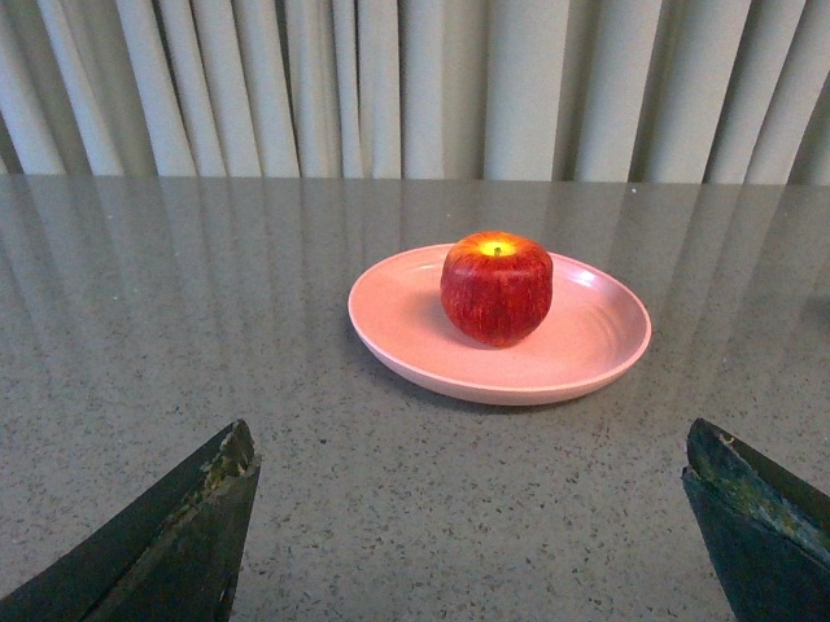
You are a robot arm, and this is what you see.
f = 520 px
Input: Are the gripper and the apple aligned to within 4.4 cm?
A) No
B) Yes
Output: A
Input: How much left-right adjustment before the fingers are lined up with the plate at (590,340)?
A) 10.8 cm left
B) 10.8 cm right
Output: B
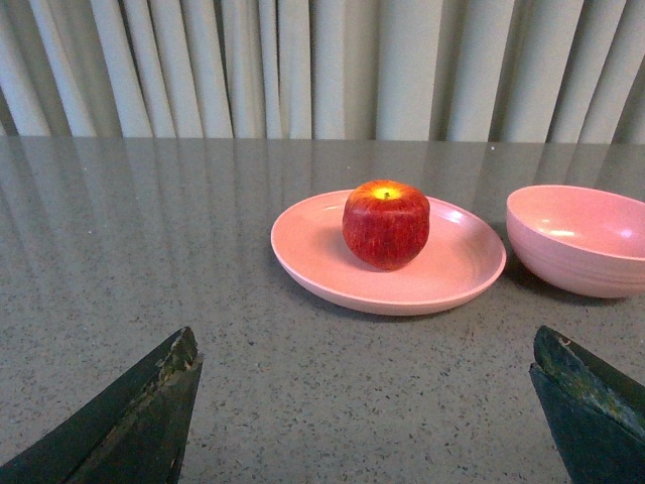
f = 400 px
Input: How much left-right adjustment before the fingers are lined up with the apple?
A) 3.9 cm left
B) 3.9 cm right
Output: B
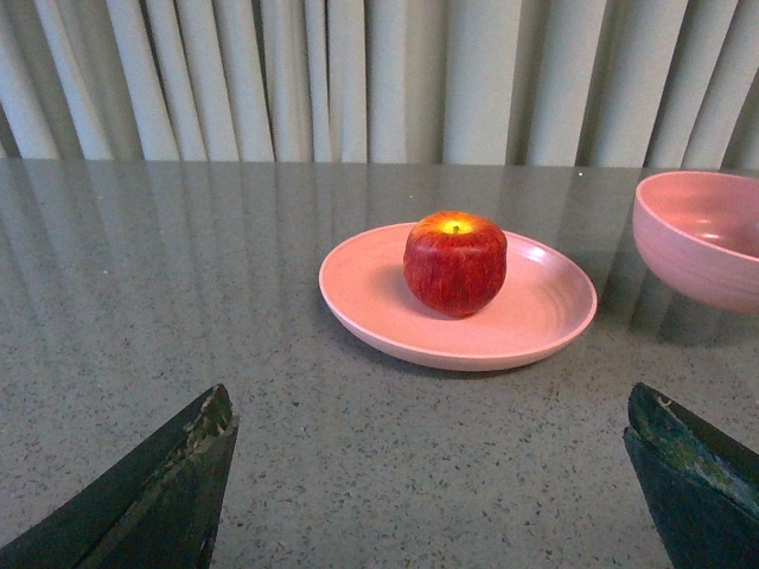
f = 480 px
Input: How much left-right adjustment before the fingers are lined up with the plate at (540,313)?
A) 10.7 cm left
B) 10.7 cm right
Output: B
